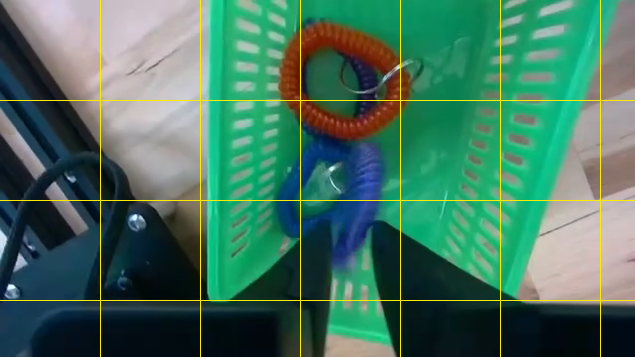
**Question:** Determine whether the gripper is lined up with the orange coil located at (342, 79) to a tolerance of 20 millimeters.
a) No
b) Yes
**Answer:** a) No

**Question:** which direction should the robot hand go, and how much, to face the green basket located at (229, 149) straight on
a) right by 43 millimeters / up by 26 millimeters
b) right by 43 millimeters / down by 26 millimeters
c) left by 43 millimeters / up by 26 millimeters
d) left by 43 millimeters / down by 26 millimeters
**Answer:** c) left by 43 millimeters / up by 26 millimeters

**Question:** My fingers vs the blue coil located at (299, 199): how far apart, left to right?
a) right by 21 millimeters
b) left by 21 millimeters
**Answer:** b) left by 21 millimeters

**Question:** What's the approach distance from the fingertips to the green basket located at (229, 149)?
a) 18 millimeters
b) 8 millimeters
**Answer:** a) 18 millimeters

